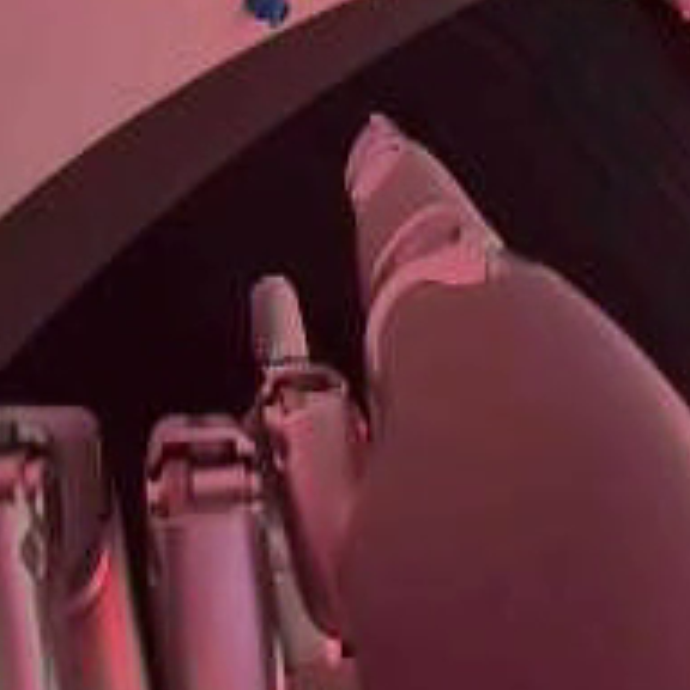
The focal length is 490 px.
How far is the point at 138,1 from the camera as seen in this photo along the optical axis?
19.1cm

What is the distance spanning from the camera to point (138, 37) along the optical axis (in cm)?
20.9

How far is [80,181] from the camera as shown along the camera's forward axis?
0.25 metres

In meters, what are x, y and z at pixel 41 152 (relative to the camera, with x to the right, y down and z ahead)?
(-0.147, -0.073, 0.203)

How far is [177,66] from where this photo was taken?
254 mm

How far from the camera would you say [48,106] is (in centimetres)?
18.8

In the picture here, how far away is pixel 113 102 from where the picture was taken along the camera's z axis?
22.8 cm

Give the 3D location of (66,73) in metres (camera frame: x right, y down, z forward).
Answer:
(-0.124, -0.094, 0.184)

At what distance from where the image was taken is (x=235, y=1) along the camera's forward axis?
253 mm

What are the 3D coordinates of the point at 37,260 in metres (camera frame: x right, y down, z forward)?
(-0.185, -0.041, 0.261)

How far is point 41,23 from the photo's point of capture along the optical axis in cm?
15.3

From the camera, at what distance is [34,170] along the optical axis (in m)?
0.21
